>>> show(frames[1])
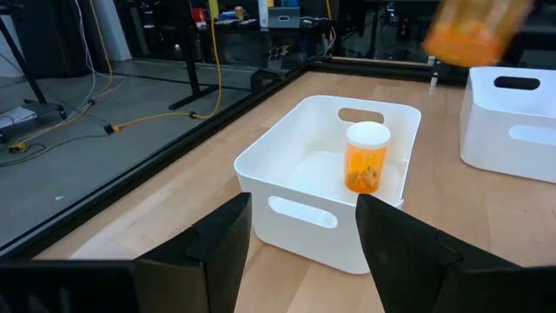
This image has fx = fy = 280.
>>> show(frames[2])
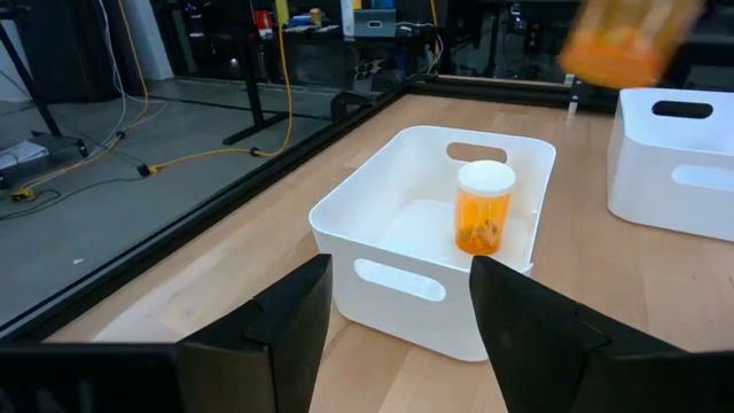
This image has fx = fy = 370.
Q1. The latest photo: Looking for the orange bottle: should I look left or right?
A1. Right.

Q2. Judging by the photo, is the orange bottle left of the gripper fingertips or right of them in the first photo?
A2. Right.

